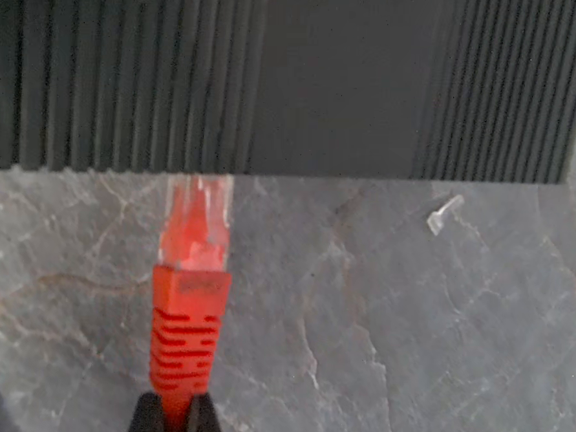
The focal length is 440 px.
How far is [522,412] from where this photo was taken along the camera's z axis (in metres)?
0.210

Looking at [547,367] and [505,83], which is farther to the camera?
[547,367]

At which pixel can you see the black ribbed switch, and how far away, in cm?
[214, 66], 6.8 cm

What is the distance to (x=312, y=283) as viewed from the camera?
0.130m

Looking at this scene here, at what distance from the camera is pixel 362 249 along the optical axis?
0.137 m

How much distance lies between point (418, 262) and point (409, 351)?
29 mm

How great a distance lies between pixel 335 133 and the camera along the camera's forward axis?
0.085 metres

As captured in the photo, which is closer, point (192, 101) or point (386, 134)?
point (192, 101)

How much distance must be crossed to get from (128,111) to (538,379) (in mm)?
200

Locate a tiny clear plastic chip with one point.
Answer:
[441, 211]

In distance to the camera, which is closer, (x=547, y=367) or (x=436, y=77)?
(x=436, y=77)

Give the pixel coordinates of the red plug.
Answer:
[194,268]

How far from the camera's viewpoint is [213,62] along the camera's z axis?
68 millimetres

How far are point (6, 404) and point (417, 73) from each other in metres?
0.109

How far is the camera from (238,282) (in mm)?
115

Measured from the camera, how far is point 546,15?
109mm

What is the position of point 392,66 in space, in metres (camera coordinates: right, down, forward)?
(0.018, -0.027, 0.088)

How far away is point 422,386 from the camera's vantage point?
0.557 feet

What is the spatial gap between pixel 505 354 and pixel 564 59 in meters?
0.112

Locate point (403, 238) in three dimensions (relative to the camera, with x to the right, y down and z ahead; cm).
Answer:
(3.1, 0.5, 14.5)
